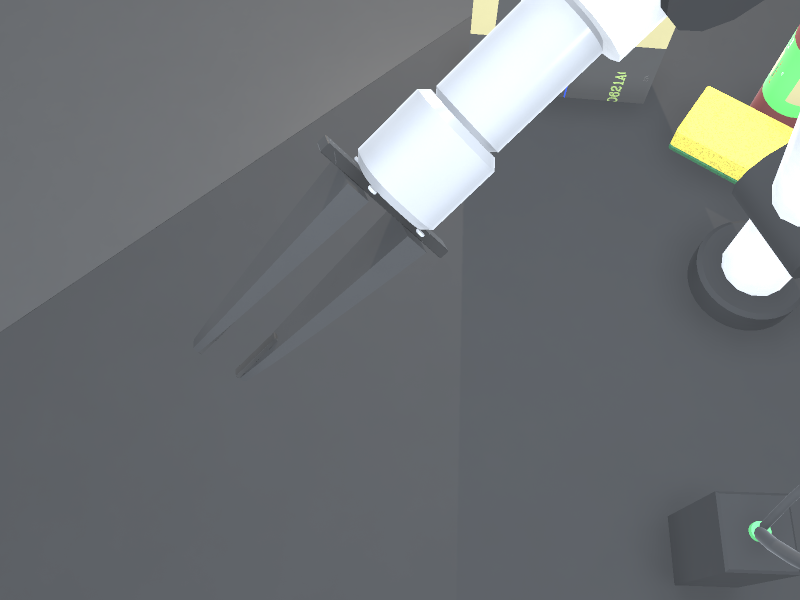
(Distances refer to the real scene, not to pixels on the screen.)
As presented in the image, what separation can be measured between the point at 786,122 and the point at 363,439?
1.737ft

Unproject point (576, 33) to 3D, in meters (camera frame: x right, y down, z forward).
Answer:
(0.077, -0.117, 0.346)

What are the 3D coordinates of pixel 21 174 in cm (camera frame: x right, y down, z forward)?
(-74.1, -24.6, 154.2)

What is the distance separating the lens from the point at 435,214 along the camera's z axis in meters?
0.375

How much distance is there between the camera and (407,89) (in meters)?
0.860

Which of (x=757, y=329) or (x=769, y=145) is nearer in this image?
(x=757, y=329)

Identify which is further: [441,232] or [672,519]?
[441,232]

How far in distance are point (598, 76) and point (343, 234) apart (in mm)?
311

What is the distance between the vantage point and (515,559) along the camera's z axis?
2.163 ft

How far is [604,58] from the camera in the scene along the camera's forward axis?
790 mm

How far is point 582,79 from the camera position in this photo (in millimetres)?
822

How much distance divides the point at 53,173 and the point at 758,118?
1281 millimetres

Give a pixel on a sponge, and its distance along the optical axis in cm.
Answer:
(727, 135), 79.0 cm

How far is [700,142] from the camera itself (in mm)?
788

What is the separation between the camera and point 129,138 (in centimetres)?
157.3

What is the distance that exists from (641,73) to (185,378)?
0.544 m

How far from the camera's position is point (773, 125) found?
79.4 centimetres
